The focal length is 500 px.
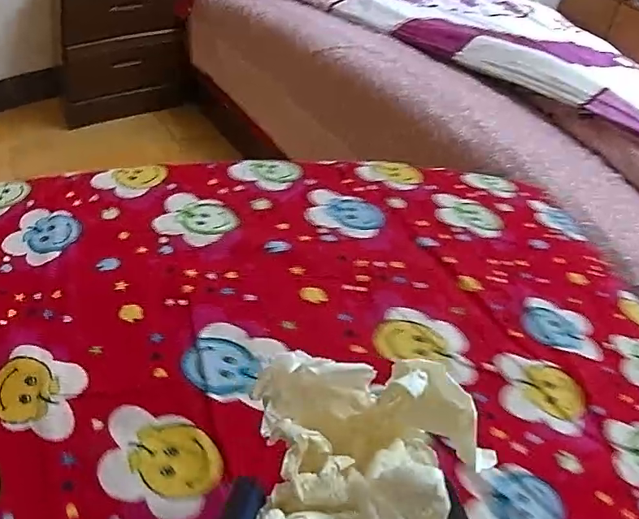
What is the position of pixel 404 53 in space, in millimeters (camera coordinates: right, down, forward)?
(161, -421, 936)

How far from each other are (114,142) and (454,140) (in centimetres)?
106.9

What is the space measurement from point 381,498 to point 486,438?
92 mm

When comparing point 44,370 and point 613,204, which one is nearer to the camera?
point 44,370

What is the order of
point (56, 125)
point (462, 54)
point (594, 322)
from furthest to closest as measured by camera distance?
point (56, 125), point (462, 54), point (594, 322)

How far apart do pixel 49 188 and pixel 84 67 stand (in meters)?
1.380

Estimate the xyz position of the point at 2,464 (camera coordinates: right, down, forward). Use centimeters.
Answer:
(-10.2, 5.8, 12.5)

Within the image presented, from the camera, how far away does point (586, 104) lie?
74.2 centimetres

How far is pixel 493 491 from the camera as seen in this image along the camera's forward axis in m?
0.144

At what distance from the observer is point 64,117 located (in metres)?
1.414

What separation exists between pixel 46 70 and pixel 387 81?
53.17 inches

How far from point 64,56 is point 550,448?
1.582 meters

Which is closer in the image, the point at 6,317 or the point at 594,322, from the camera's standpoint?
the point at 6,317

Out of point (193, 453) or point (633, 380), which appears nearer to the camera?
point (193, 453)

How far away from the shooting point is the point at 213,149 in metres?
1.413

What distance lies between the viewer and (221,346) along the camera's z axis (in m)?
0.175

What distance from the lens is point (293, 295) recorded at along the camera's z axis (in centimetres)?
20.1

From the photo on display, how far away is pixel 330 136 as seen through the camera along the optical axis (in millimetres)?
969

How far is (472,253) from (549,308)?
0.156 ft

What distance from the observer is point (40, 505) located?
118 millimetres

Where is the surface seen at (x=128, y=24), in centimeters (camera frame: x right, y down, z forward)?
(-58.1, -74.9, 134.6)

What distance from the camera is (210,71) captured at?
1.368 meters

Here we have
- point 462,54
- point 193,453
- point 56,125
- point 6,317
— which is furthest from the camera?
point 56,125
